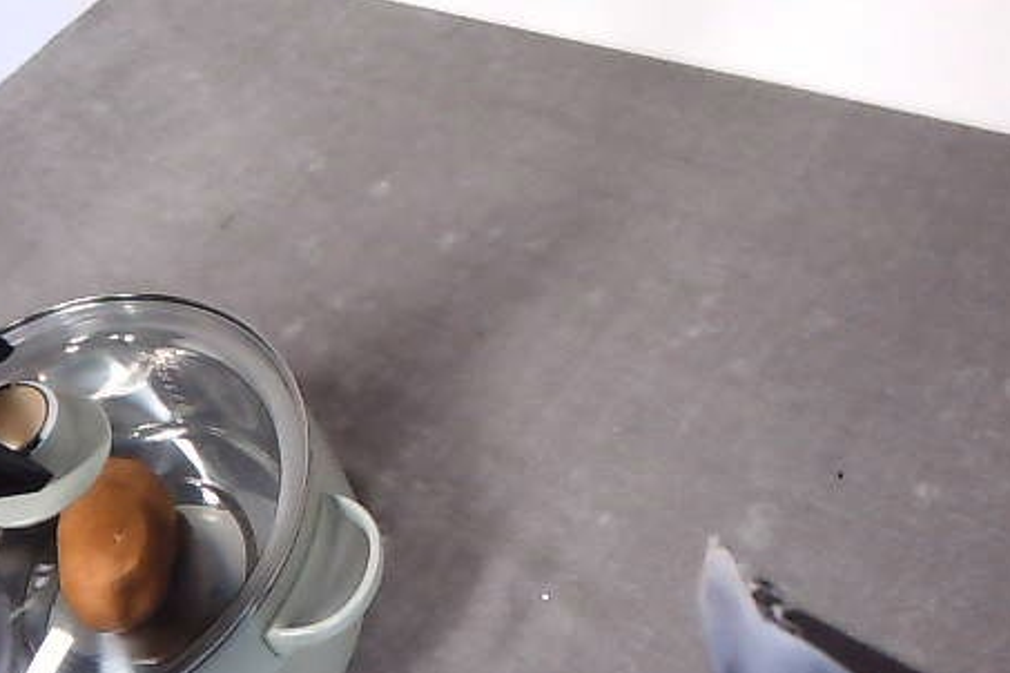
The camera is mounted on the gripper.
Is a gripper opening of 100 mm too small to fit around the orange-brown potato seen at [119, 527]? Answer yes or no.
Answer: No
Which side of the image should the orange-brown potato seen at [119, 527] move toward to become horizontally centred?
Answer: Right
